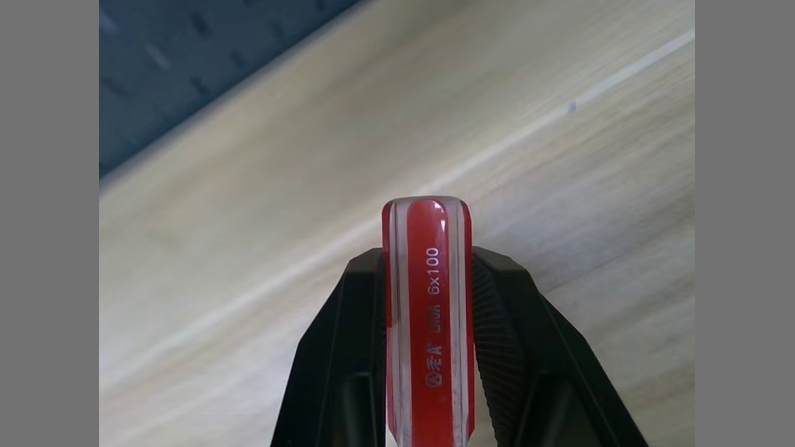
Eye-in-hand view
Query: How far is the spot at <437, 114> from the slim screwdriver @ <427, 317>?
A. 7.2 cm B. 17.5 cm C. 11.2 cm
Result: C.
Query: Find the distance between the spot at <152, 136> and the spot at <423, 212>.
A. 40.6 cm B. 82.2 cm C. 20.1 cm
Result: C.
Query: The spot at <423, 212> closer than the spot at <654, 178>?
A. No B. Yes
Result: B.
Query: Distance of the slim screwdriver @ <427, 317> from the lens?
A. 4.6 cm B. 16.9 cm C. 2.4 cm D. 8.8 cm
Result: D.
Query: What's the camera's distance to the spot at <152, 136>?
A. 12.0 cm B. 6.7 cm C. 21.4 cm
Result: C.
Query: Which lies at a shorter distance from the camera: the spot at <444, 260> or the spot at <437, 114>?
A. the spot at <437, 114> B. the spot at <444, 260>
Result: B.
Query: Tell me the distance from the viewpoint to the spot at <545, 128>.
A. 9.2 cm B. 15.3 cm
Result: B.
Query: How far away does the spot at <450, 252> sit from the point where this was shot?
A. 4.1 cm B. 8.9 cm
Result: B.
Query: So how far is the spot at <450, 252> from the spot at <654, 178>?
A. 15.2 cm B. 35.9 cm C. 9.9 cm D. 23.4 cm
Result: C.
